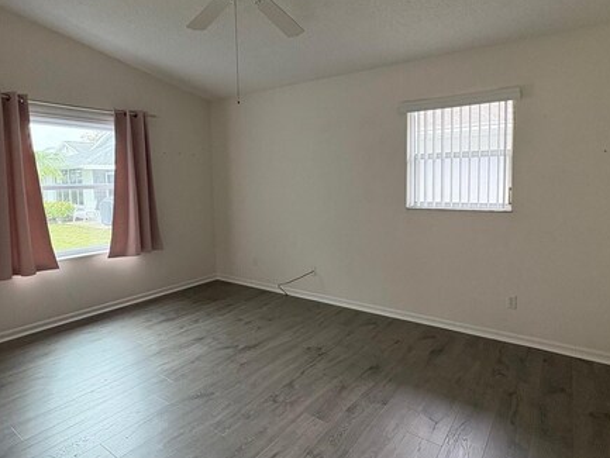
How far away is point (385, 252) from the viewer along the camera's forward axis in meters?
3.53

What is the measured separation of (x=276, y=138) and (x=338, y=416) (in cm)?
313

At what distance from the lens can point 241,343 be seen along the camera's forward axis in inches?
123

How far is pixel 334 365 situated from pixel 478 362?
108cm

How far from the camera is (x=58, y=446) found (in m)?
2.04

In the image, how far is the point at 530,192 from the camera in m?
2.65

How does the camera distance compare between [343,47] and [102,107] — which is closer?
[343,47]

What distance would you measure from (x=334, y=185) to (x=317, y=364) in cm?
188

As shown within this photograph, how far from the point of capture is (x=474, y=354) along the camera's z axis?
8.88 feet

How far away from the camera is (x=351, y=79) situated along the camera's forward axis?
3.54 meters

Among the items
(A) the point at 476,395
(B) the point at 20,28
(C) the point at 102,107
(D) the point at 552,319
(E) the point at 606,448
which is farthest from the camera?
(C) the point at 102,107

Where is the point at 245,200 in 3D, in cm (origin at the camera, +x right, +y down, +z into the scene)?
(-76, -39, 477)

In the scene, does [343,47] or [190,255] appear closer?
[343,47]

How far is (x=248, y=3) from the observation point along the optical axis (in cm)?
258

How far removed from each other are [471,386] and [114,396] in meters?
2.32

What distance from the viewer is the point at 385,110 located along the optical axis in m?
3.35

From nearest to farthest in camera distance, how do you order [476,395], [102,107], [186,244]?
[476,395]
[102,107]
[186,244]

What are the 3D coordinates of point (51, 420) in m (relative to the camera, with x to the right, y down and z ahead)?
(-1.45, 1.10, 2.26)

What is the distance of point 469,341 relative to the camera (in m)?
2.92

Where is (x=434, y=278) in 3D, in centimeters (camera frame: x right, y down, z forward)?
(123, 46, 323)

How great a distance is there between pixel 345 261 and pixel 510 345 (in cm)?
173

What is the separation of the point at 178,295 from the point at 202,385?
2245 mm

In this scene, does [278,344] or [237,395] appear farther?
[278,344]
